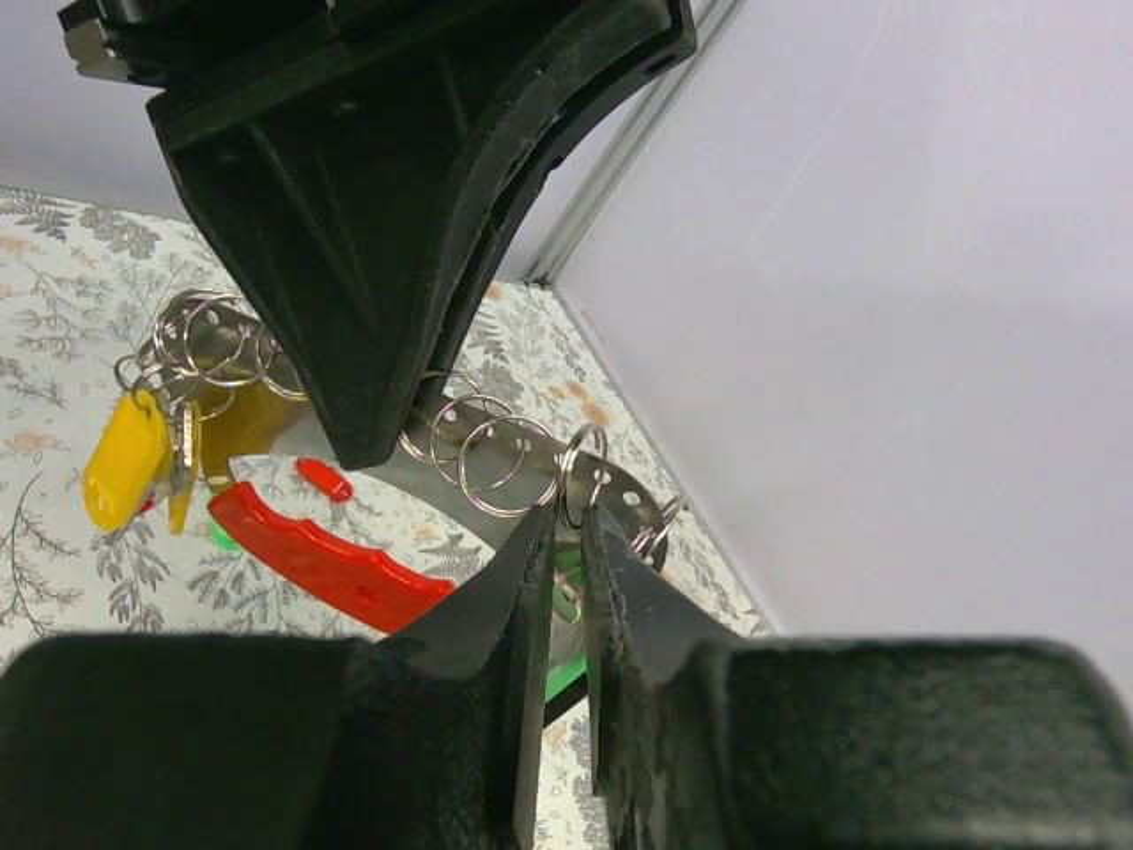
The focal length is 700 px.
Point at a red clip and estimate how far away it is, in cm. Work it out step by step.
Location: (356, 579)
Endpoints: (309, 590), (335, 537)
Apparent size = sqrt((335 - 309)^2 + (590 - 537)^2) = 59 px
Real size: about 1.7 cm
Depth = focal length * real size / apparent size = 700 * 1.7 / 59 = 20.2 cm
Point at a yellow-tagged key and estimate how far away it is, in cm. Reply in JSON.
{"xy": [190, 417], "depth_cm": 18.1}
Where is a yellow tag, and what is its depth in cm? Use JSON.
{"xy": [131, 452], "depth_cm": 18.4}
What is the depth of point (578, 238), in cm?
98.0
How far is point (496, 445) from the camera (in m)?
0.161
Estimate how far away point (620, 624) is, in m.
0.085
